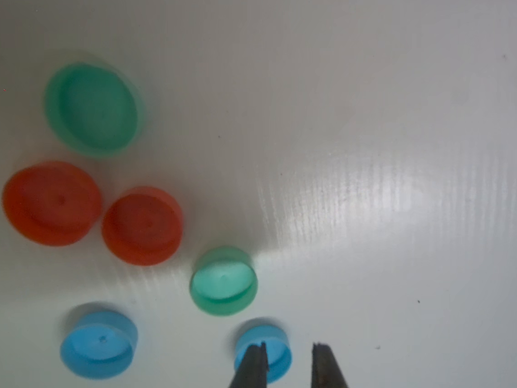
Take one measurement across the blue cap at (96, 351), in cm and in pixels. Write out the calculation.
Actual size ≈ 2.9 cm
Edge pixels: (79, 376), (123, 315)
Size in the image = √((123 − 79)² + (376 − 315)²) = 75 px
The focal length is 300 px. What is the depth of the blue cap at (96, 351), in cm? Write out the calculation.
Distance from the camera = focal length × actual size / size in the image = 300 × 2.9 / 75 = 11.6 cm
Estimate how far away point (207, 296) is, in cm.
12.6
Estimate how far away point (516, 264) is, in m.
0.154
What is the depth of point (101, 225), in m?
0.110
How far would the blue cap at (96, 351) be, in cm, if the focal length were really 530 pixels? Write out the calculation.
Distance from the camera = focal length × actual size / size in the image = 530 × 2.9 / 75 = 20.5 cm
